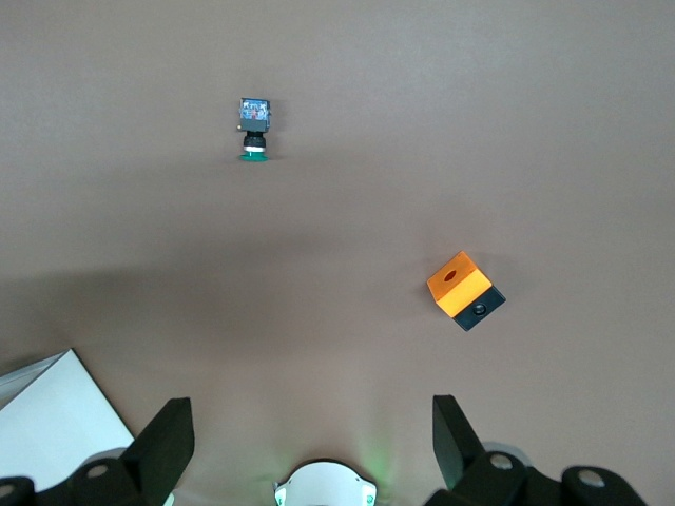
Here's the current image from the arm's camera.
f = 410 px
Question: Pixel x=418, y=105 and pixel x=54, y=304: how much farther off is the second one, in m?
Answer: 0.108

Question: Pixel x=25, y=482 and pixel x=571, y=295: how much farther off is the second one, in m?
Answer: 0.530

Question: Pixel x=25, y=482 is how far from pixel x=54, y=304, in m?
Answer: 0.668

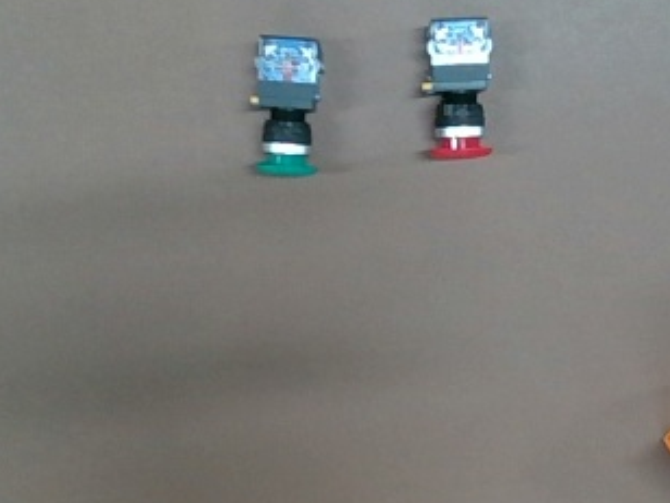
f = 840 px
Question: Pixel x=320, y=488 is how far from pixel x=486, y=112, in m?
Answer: 0.278

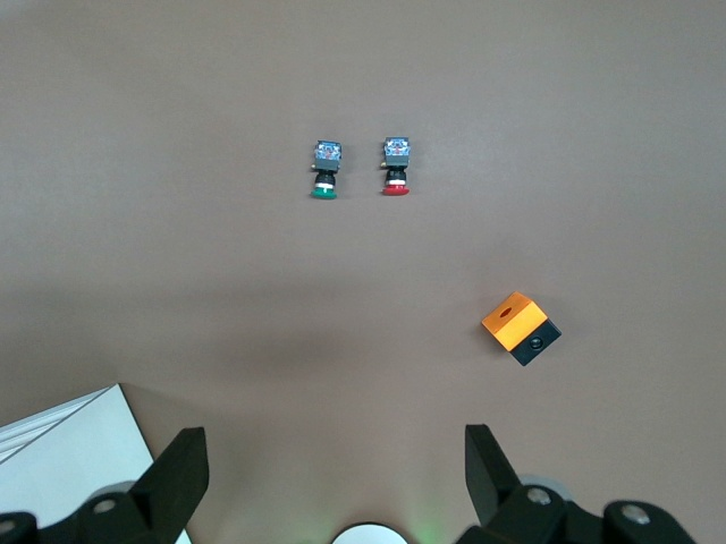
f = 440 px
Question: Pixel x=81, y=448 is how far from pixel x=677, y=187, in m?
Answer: 0.922

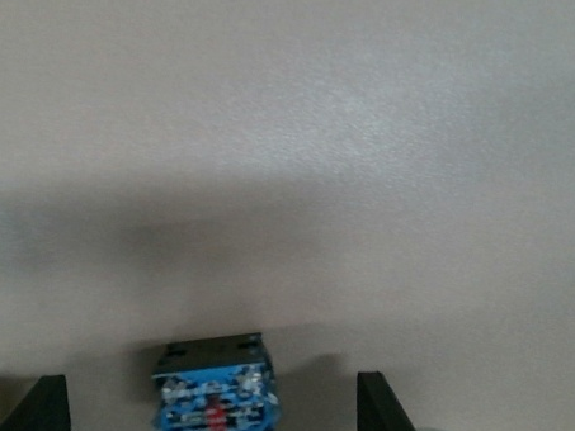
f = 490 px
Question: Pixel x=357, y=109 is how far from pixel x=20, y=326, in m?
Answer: 0.136

